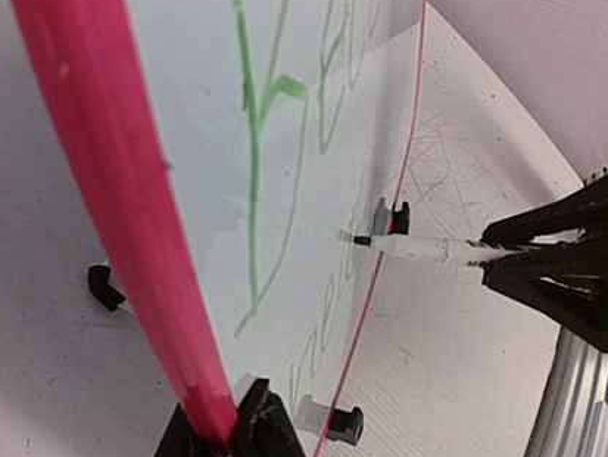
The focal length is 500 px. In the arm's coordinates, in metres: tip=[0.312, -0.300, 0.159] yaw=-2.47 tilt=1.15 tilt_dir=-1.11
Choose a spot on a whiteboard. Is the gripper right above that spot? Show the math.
Whiteboard: at (92, 108)
Going straight down, the gripper lands at: (92, 449)
Error right in the image: about -0.043 m
Error up in the image: about 0.011 m
Image right, in the arm's axes = (cos(yaw), sin(yaw)) = (cos(-2.47), sin(-2.47)) = (-0.783, -0.622)
Image up, in the arm's axes = (-sin(yaw), cos(yaw)) = (0.622, -0.783)
Move = error right * image right + error up * image up = -0.043 * (-0.783, -0.622) + 0.011 * (0.622, -0.783) = (0.041, 0.018) m
New position = tip + move = (0.312, -0.300) + (0.041, 0.018) = (0.353, -0.282) m
Length of the move = sqrt(0.041^2 + 0.018^2) = 0.045 m
Lined up (within 0.02 m)? 0.045 >= 0.02, so no
